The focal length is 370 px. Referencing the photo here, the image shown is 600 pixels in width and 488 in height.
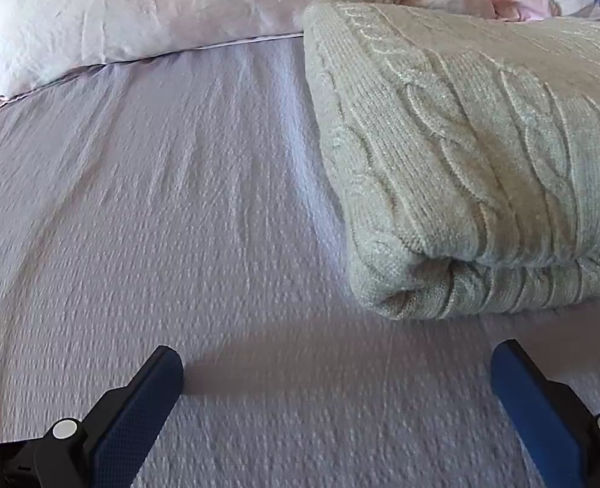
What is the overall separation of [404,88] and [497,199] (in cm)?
4.1

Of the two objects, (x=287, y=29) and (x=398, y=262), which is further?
(x=287, y=29)

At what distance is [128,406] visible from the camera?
7.7 cm

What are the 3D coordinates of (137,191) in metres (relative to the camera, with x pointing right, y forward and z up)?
(-0.076, 0.160, 0.024)

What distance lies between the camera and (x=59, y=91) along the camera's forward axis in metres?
0.256

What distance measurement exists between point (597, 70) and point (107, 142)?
25.1 centimetres

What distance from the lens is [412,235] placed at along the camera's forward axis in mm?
77

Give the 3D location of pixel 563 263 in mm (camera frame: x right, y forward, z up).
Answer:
(80, 93, -6)

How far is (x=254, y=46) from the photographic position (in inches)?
9.78

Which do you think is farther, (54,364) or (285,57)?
(285,57)

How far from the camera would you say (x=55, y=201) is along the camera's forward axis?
0.532ft

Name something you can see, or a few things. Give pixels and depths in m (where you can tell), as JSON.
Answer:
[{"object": "beige cable-knit sweater", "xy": [532, 165]}, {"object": "lilac bed sheet", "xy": [157, 242], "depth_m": 0.141}]

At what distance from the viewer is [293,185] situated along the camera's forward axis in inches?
6.00

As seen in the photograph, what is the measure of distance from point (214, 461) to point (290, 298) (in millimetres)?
58

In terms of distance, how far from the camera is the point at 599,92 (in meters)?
0.089

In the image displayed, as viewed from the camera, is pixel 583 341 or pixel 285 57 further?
pixel 285 57

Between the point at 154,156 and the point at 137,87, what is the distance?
97 millimetres

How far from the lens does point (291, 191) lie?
0.493 ft
